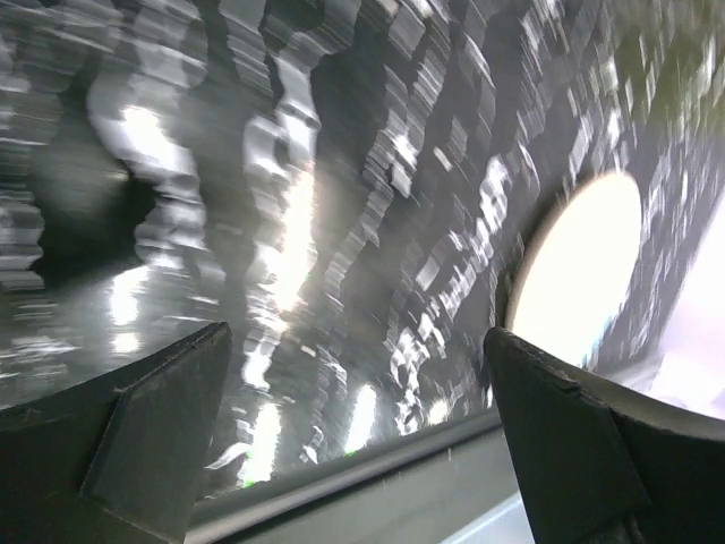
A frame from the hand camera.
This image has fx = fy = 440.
- So how far away from us is point (348, 422) in this picture? [cm] Leave out the unit.
= 28.7
- distance from camera to point (504, 418)? [cm] Leave out the unit.
= 12.8
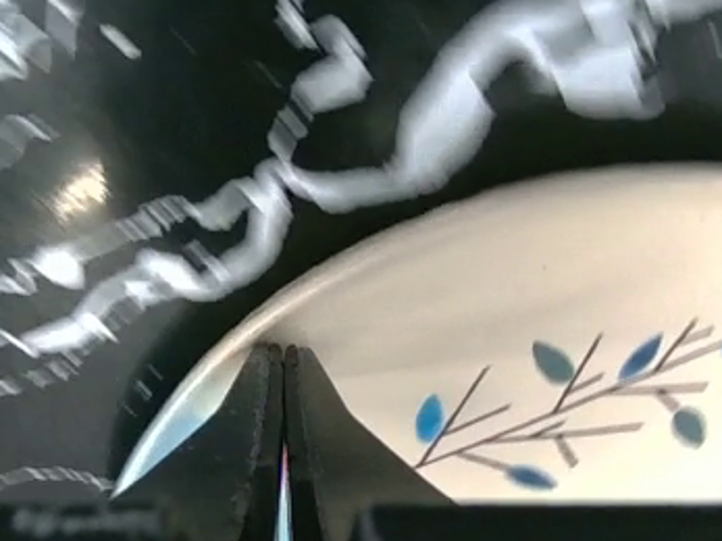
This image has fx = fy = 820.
- So how far away from us is point (529, 325) in this picture? [cm] Leave out the unit.
= 16.2
- distance from camera to point (390, 75)? [cm] Leave out the unit.
= 13.1
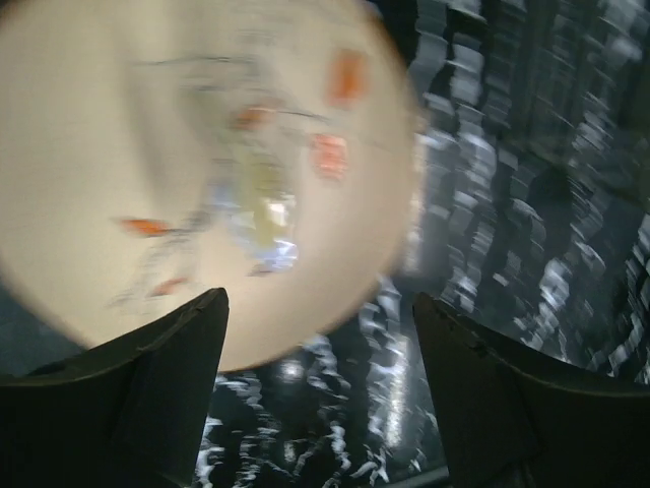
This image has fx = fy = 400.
- So how far away from us is point (176, 431) in this picture? [cm] Leave out the unit.
= 9.8
- distance from camera to point (630, 237)? [cm] Leave out the unit.
= 34.2
